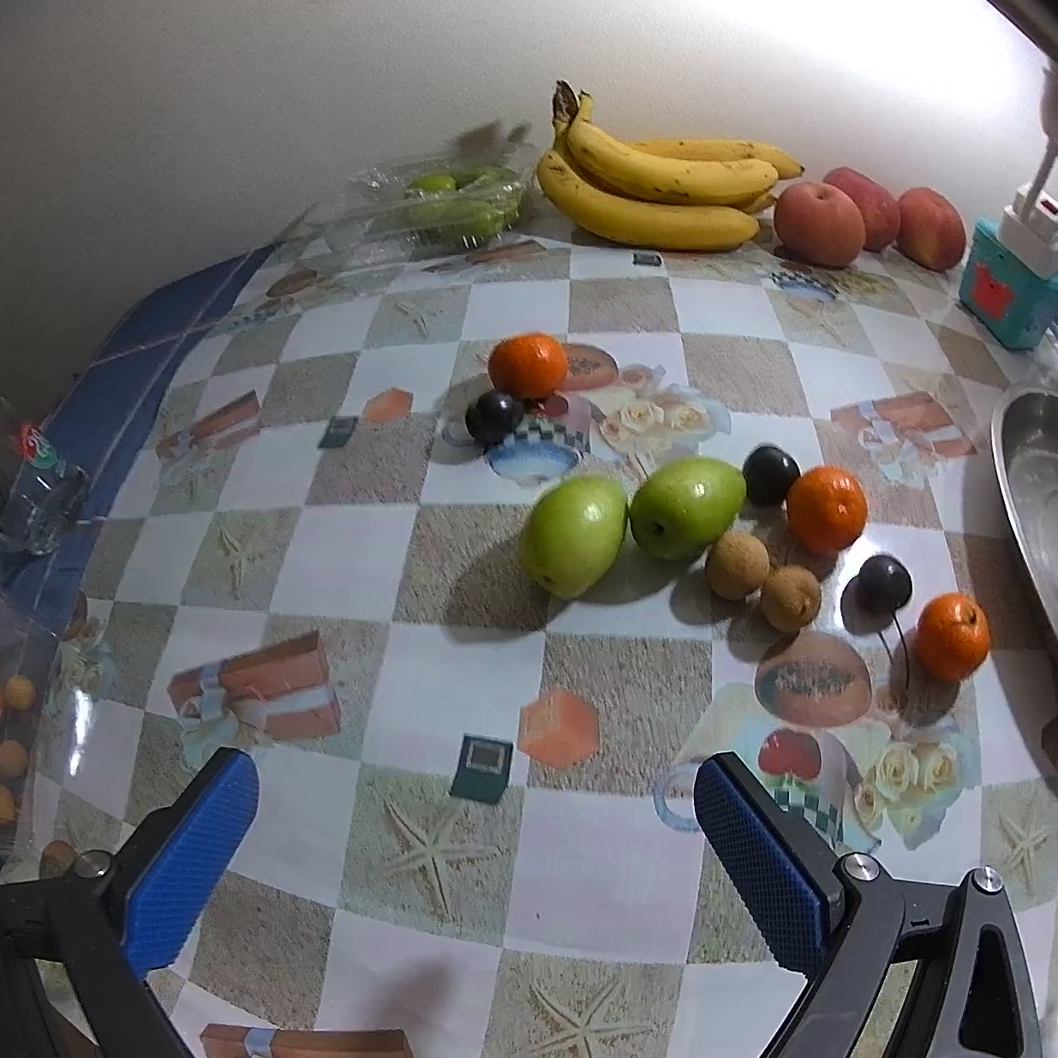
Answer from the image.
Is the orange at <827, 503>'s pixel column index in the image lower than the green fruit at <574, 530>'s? no
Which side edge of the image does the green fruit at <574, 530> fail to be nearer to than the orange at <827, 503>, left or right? right
